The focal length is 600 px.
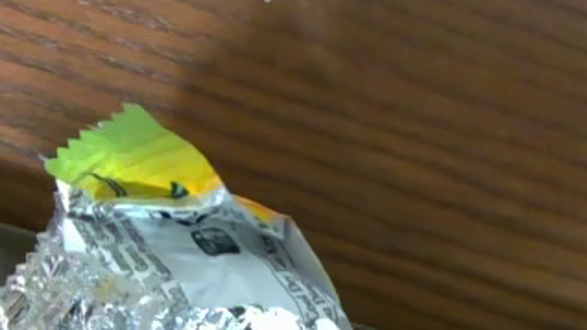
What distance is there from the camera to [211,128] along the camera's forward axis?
132 mm

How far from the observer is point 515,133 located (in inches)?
5.64

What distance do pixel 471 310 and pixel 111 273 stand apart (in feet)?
0.293

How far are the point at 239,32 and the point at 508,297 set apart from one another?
87 mm

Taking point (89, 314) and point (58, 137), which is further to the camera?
point (58, 137)

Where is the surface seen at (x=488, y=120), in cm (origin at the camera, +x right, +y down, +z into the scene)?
(4.6, -1.0, 14.2)

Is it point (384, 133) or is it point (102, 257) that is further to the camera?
point (384, 133)

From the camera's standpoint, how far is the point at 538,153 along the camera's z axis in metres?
0.144

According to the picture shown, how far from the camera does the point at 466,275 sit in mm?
138

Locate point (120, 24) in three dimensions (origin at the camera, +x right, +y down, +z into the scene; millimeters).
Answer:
(-37, -30, 132)

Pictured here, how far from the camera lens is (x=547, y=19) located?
0.147m

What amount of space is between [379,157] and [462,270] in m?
0.033

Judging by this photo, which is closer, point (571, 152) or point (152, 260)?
point (152, 260)

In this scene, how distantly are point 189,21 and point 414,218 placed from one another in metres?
0.066

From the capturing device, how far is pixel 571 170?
14.4cm

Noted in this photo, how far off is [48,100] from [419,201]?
8.4 centimetres

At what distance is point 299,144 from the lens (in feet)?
0.443

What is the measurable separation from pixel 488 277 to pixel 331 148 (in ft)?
0.157

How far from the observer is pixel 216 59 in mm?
134

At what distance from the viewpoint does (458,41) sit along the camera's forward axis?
14.3cm

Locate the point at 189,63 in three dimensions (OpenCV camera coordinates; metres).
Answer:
(-0.023, -0.022, 0.133)
